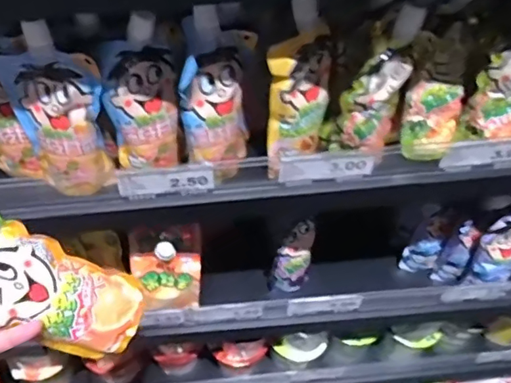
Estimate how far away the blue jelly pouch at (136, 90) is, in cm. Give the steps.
Edges: (134, 12), (145, 169)
Real size ≈ 13.9 cm
Size in pixels = √((145 − 134)² + (169 − 12)²) = 157 px
Focal length ≈ 510 px
Depth = focal length × real size ÷ size in pixels = 510 × 13.9 ÷ 157 = 45.2 cm
